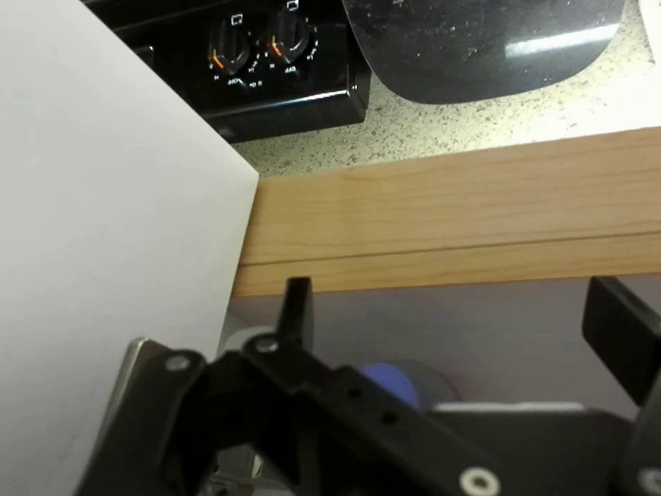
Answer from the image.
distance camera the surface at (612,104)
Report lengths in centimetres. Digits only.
54.5
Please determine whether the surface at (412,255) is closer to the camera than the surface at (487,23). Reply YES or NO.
YES.
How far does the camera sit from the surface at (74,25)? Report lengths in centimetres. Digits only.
17.7
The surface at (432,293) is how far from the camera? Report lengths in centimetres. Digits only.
20.6
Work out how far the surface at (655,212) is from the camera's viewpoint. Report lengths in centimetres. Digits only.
18.4
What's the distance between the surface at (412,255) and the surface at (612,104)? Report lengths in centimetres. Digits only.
46.4
